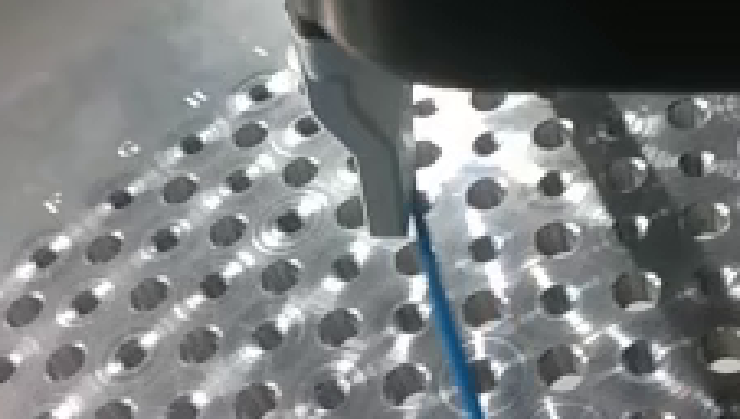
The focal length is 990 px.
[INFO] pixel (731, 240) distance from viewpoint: 6.9 inches
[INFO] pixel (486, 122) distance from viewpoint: 8.4 inches
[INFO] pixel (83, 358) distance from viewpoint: 8.2 inches
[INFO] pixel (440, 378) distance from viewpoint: 7.0 inches
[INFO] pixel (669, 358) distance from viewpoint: 6.5 inches
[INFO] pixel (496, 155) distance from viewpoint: 8.2 inches
